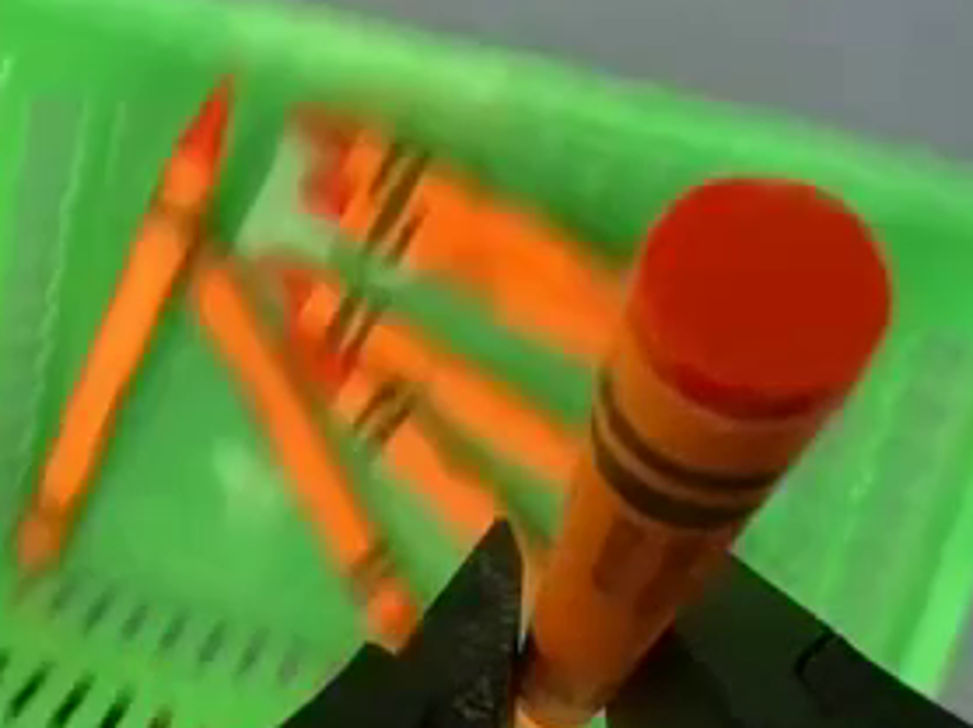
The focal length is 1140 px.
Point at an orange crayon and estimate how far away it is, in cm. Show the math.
Position in the image: (166, 246)
Edges: (26, 565), (230, 96)
Apparent span = sqrt((230 - 26)^2 + (565 - 96)^2) = 511 px
True span: about 9.0 cm
Depth = focal length * true span / apparent span = 1140 * 9.0 / 511 = 20.1 cm
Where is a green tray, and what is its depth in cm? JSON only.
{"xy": [26, 61], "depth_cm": 17.0}
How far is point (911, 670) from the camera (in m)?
0.14
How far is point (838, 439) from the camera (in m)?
0.17
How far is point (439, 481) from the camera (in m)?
0.19
